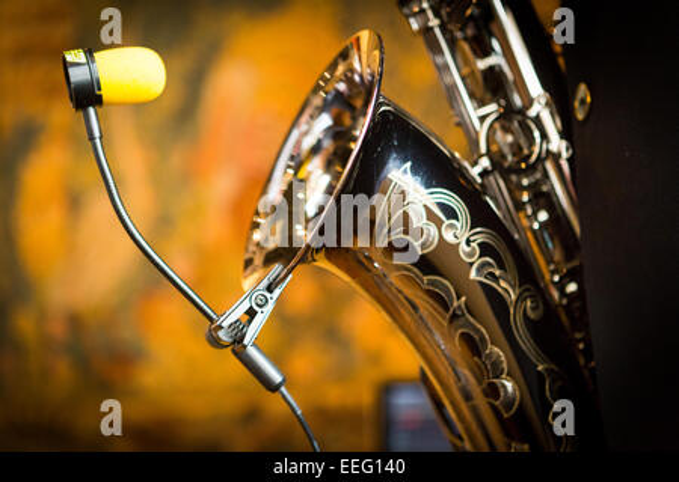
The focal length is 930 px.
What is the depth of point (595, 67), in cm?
51.2
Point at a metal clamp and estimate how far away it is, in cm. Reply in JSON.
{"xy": [248, 314], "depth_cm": 50.9}
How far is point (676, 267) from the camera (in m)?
0.460
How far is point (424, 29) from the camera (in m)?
0.696
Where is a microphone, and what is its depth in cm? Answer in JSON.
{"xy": [112, 76], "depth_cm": 46.3}
